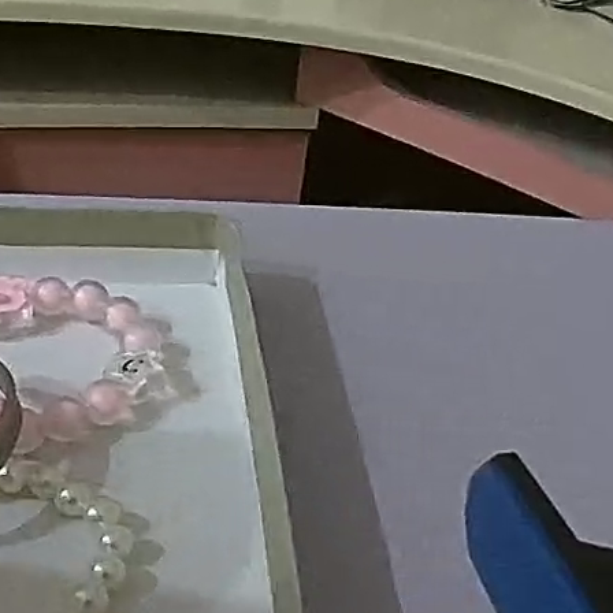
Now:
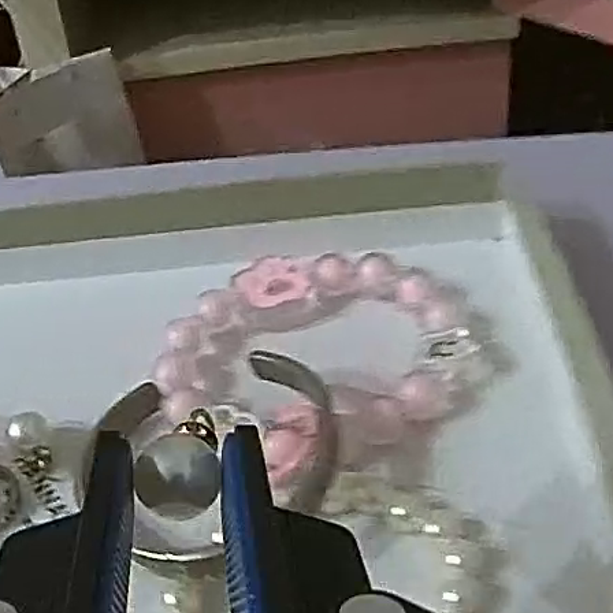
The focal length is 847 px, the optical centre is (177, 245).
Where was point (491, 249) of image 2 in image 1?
[200, 291]
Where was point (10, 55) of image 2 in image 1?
out of view
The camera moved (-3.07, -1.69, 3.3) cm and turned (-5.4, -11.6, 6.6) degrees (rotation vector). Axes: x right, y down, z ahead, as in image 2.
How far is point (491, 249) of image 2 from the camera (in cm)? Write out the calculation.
Match in image 1: (200, 291)
Lens distortion: too large to triangulate
Depth ~ 25.1 cm
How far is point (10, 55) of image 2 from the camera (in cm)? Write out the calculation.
Match in image 1: out of view, so can't triangulate
Depth ~ 64.1 cm
